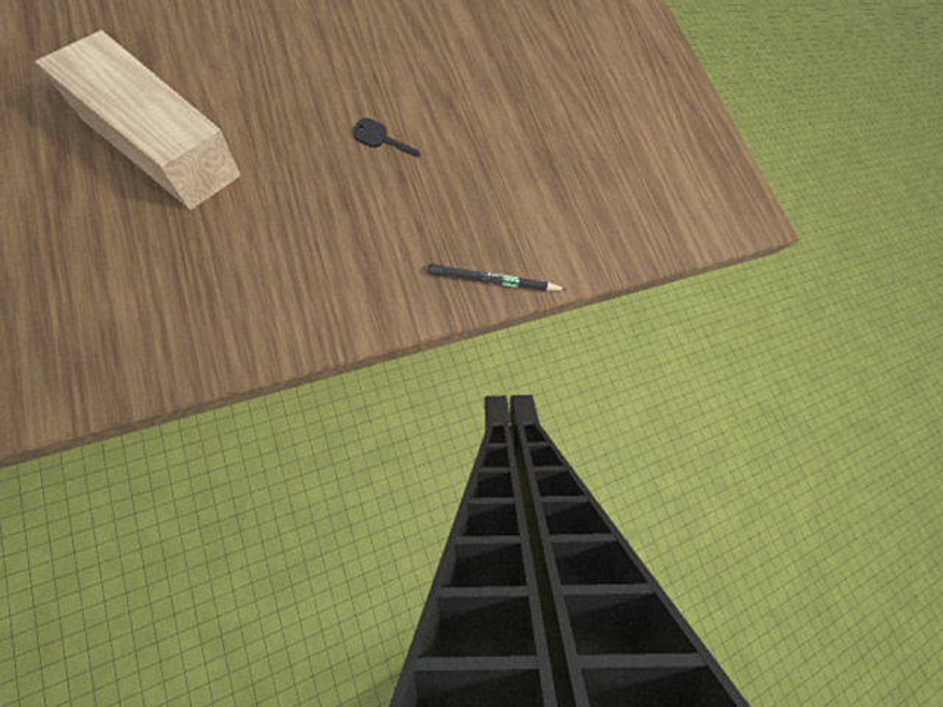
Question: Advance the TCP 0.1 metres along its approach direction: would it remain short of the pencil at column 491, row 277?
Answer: yes

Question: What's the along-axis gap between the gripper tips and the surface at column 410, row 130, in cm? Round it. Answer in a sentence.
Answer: Ignoring sideways offset, the surface at column 410, row 130 is ahead of the fingertips along the gripper's axis by 27 centimetres.

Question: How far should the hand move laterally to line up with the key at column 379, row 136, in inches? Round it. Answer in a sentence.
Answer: The lateral shift required before the jaws line up with the key at column 379, row 136 is 4 inches to the left.

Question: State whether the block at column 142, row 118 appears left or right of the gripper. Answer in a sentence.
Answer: Horizontally, the block at column 142, row 118 is offset from the gripper to the left.

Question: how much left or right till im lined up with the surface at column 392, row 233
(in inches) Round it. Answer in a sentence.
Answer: Lining my fingers up with the surface at column 392, row 233 takes a sideways move of 3 inches to the left.

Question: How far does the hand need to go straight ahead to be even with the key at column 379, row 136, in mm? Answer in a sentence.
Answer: The key at column 379, row 136 lies ahead of the gripper tips, along the gripper axis, by 258 millimetres.

